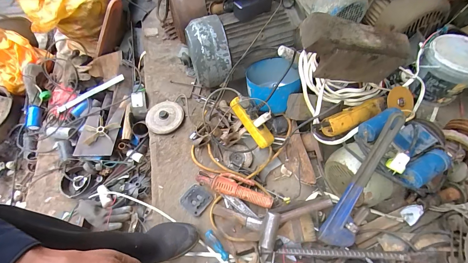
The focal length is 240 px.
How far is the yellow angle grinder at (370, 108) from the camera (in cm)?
72.4
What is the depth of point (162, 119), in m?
0.909
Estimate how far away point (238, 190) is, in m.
0.704
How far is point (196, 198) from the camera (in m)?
0.749
